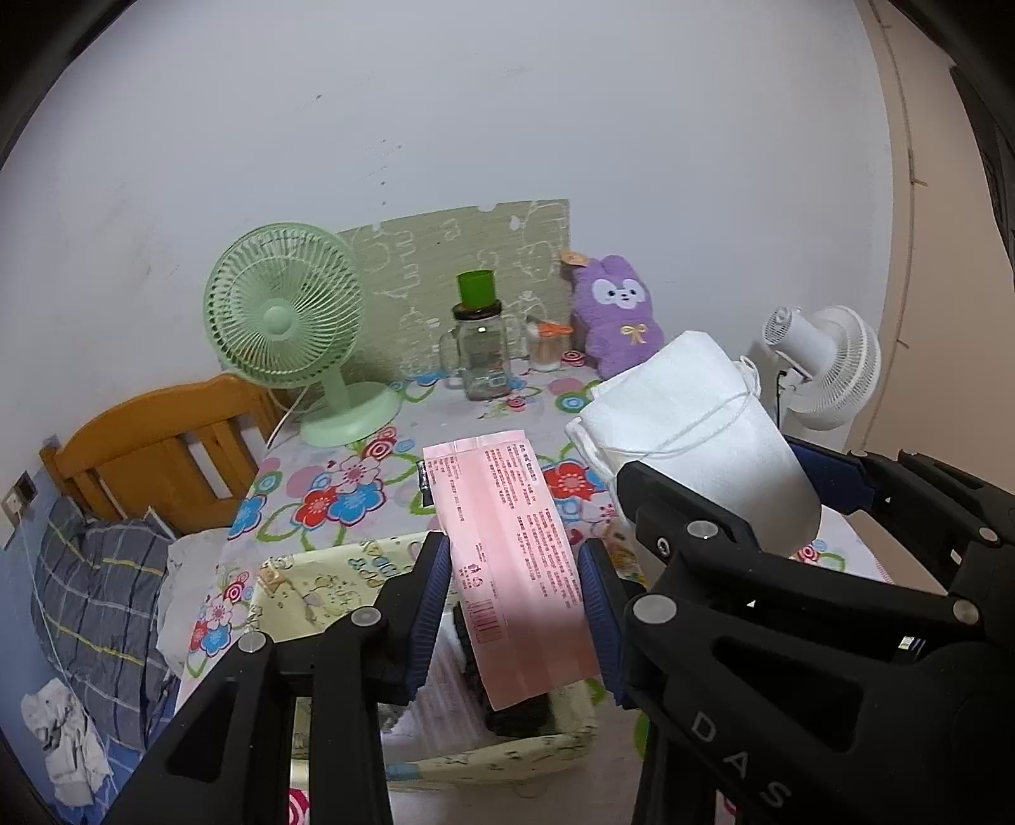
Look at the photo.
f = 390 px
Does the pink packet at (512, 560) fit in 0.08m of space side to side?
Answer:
yep
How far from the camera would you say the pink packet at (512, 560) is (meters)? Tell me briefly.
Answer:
0.119m, roughly.
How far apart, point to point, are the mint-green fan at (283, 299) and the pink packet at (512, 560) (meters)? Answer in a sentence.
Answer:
The distance is about 0.408m.
